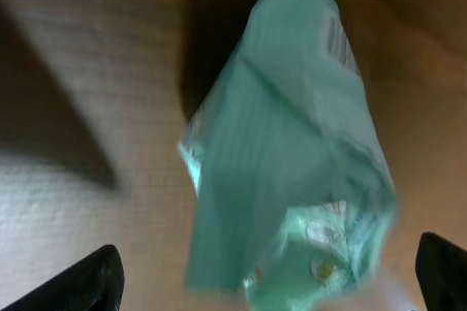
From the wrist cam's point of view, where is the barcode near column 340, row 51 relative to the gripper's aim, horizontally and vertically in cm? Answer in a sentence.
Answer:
Centering the claw on the barcode near column 340, row 51 means moving it 2.0 cm right and 5.8 cm up.
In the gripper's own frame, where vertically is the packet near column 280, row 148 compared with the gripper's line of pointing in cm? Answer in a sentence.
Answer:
In the tool frame, the up-or-down offset from the tool line to the packet near column 280, row 148 is 3.9 cm up.
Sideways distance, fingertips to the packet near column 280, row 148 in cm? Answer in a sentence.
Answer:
The lateral move that lines the hand up with the packet near column 280, row 148 is 0.5 cm right.
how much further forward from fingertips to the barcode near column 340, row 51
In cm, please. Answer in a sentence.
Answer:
Ignoring sideways offset, the barcode near column 340, row 51 is ahead of the fingertips along the approach axis by 1.4 cm.
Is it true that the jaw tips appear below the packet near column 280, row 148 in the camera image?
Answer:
Yes.
